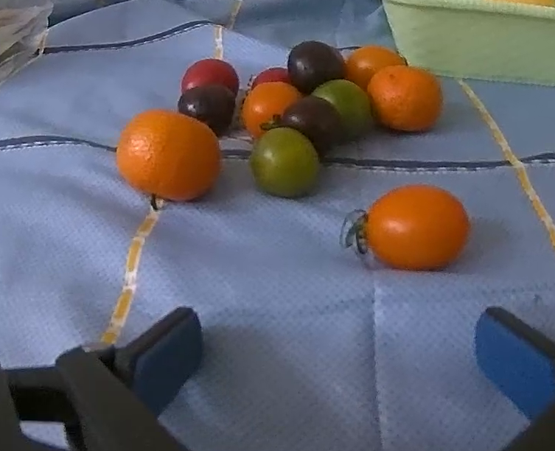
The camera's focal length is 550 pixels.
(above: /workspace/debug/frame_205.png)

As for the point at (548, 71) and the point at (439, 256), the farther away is the point at (548, 71).
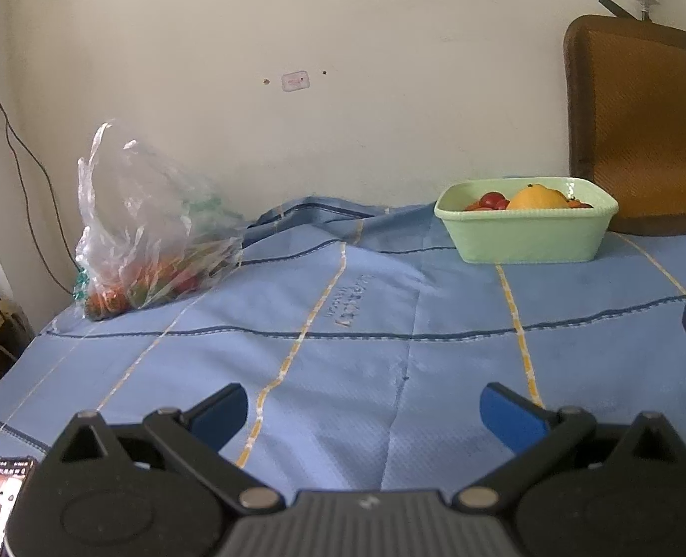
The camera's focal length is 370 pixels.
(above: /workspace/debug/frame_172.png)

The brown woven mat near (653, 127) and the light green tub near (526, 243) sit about 328mm from each other.
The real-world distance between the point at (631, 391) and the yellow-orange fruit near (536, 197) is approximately 199mm.
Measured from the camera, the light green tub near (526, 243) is 292mm away.
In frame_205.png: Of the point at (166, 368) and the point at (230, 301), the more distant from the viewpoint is the point at (230, 301).
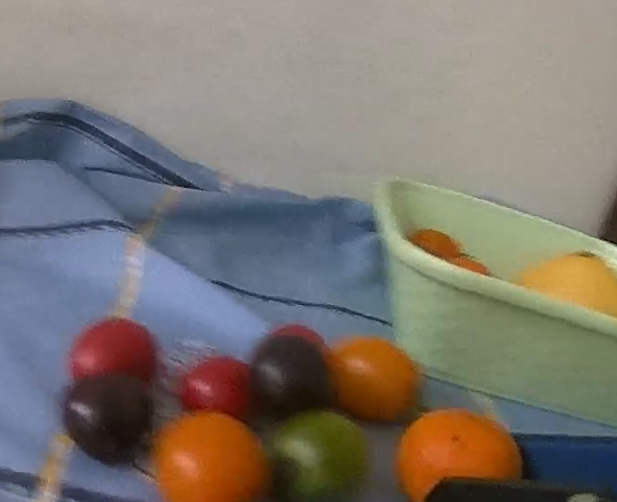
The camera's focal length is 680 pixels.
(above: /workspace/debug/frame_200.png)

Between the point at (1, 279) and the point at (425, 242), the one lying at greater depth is the point at (425, 242).
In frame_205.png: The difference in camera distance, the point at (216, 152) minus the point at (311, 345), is 54mm.
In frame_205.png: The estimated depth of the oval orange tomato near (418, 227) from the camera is 172mm.
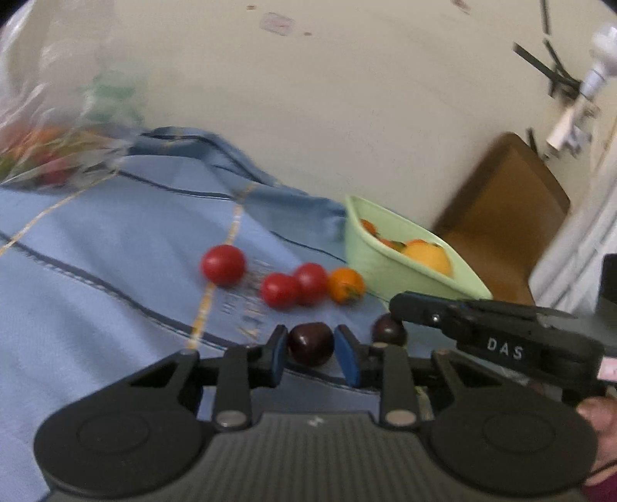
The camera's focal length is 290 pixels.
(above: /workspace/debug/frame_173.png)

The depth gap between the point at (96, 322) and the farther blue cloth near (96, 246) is 39mm.
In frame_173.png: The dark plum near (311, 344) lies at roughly 147mm from the camera.
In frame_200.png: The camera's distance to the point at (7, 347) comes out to 227mm.
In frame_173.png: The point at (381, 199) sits 418mm from the camera.
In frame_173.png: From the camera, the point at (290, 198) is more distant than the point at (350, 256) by 70mm.
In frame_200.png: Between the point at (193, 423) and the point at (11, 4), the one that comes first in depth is the point at (193, 423).
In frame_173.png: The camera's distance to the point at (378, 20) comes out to 255mm.
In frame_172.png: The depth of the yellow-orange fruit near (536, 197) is 294mm.
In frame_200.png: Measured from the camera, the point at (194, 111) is 401mm away.
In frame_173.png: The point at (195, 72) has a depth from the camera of 269mm.
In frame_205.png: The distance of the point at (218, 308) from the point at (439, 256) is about 73mm.
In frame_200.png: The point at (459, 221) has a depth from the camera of 409mm.
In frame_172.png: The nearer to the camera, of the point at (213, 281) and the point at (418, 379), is the point at (418, 379).
